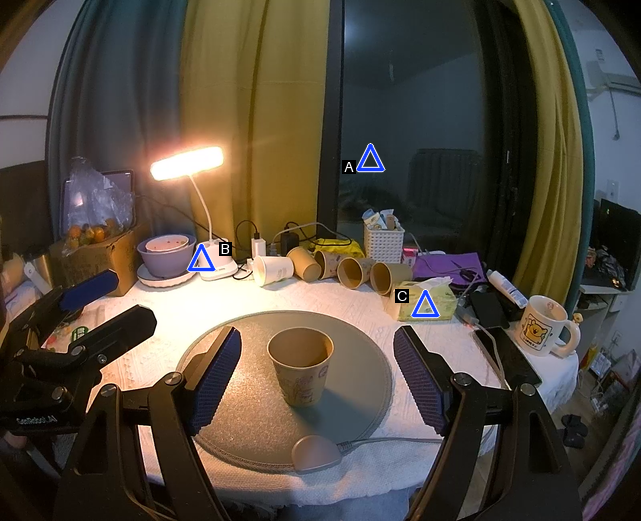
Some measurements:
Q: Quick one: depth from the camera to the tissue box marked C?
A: Approximately 43.2cm.
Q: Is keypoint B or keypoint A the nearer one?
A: Should be keypoint B.
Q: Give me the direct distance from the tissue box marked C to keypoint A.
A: Just about 52.3cm.
